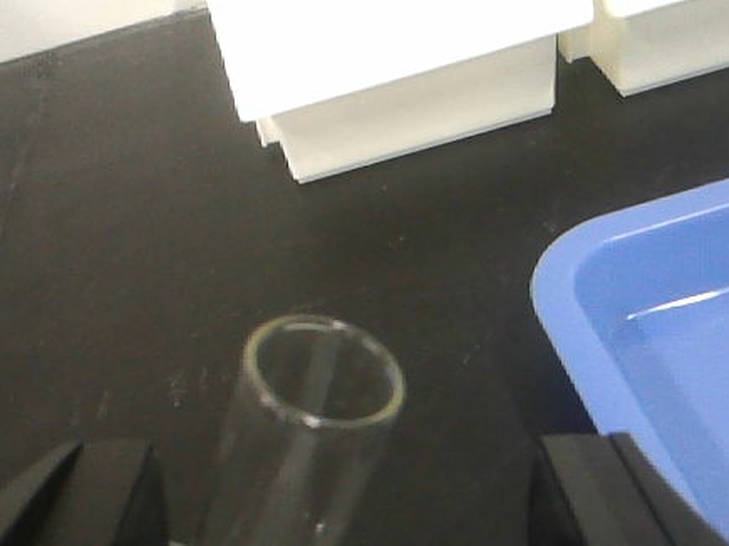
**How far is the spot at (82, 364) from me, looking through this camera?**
33.3 centimetres

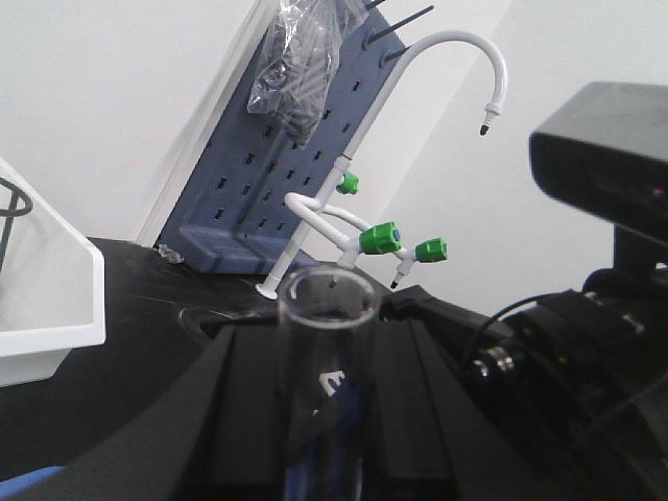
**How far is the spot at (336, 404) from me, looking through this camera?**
9.0 centimetres

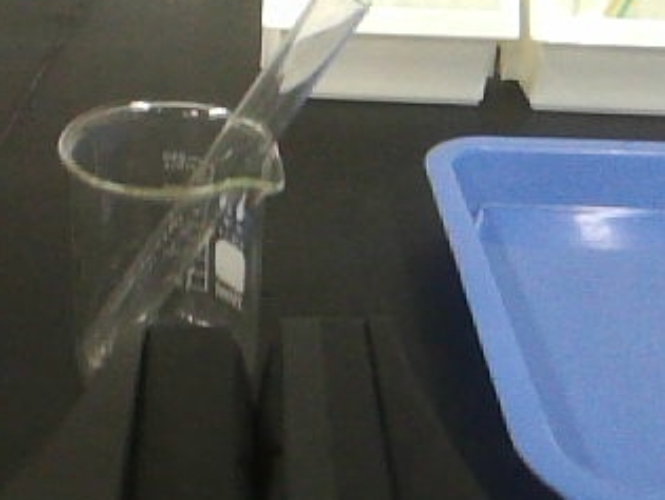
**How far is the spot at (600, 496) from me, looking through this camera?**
32.0 centimetres

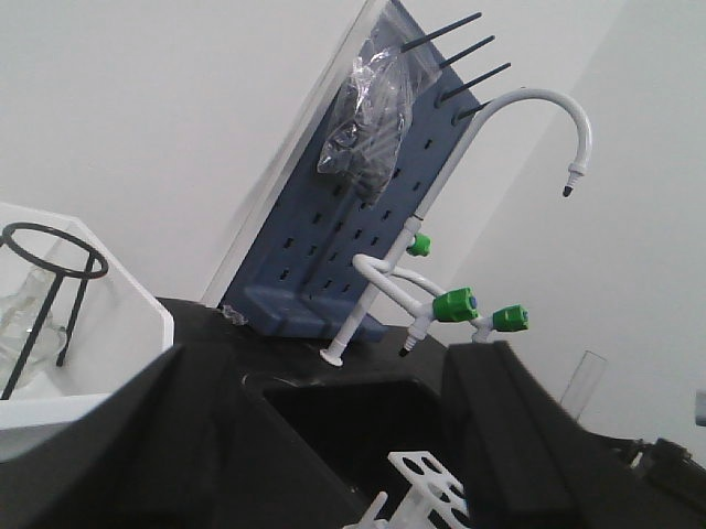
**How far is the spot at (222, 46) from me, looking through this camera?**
64.9 centimetres

